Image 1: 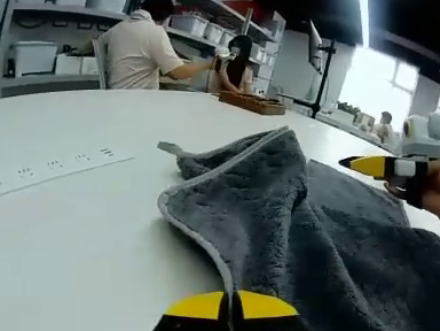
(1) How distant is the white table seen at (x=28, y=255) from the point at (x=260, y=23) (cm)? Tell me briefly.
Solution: Close to 513.0 cm.
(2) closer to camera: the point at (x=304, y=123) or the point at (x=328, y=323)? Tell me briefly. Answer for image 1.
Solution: Going with the point at (x=328, y=323).
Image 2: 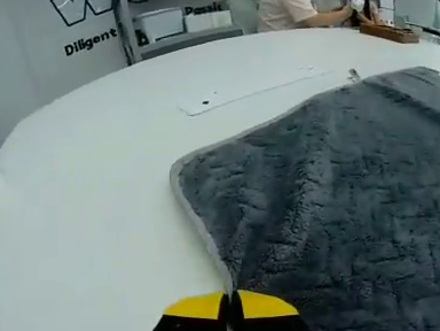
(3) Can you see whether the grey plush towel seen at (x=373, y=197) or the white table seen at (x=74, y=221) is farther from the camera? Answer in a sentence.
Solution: The white table is further away.
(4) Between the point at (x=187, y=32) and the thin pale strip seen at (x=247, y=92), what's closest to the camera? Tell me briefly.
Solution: The thin pale strip seen at (x=247, y=92), I think.
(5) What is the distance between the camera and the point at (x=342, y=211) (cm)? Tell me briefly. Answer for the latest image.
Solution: Around 13.8 cm.
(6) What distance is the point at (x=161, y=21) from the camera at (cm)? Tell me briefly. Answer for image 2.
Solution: Around 183.7 cm.
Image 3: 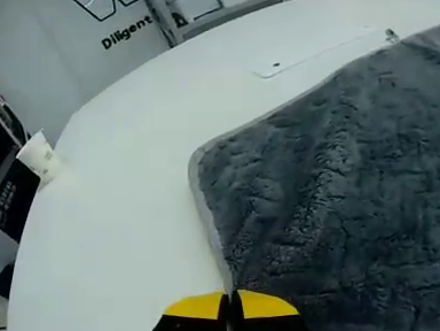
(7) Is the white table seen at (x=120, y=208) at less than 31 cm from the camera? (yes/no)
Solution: yes
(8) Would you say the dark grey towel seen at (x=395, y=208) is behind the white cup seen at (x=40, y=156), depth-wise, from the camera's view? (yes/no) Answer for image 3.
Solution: no
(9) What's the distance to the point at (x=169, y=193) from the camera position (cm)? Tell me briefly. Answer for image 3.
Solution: Close to 20.9 cm.
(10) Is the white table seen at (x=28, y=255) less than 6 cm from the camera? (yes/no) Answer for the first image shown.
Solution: no
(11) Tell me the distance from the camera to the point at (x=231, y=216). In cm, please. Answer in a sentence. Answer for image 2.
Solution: I'd say 15.4 cm.
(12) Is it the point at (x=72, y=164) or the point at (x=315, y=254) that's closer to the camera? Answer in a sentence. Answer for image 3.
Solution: The closer one is the point at (x=315, y=254).
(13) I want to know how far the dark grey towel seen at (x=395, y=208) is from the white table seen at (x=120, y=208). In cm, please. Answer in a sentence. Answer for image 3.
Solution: It's about 22.9 cm.
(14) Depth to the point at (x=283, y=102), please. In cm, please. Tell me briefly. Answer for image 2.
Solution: Close to 30.7 cm.
